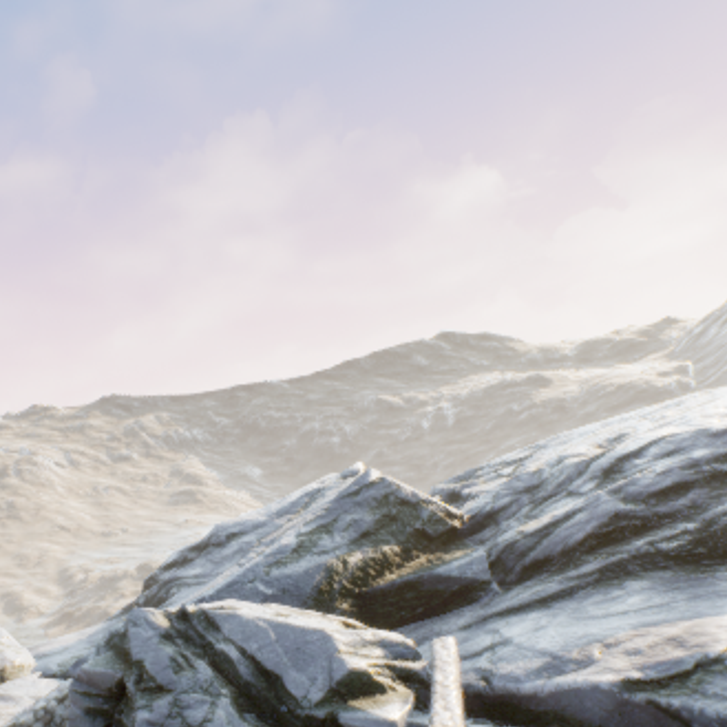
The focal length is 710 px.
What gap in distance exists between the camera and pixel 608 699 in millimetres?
11354

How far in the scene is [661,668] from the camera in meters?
11.4

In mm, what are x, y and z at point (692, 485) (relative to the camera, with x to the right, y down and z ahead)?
(7421, 3039, 17631)

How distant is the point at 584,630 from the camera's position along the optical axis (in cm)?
1374

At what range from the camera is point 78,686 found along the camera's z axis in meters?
12.3

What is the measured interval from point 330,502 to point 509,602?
5.34 meters

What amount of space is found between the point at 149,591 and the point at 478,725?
561 inches

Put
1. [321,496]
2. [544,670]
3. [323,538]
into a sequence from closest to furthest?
1. [544,670]
2. [323,538]
3. [321,496]

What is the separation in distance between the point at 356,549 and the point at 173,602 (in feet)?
17.9

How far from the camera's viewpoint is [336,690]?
37.4 feet

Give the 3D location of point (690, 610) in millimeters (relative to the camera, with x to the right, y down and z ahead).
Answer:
(5876, 4664, 13527)

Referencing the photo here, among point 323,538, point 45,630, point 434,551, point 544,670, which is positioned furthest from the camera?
point 45,630

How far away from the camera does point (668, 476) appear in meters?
17.9

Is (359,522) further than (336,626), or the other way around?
(359,522)

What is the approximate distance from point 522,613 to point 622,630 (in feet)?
9.12

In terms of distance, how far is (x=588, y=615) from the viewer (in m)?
14.6

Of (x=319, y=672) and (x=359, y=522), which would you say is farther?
(x=359, y=522)

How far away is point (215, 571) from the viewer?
745 inches

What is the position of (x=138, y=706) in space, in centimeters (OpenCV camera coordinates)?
(-393, 606, 1117)

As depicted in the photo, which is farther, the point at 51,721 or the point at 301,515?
the point at 301,515

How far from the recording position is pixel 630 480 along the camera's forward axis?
1803 cm

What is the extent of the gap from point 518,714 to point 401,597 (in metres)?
5.08

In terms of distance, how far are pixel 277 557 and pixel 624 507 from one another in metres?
8.17
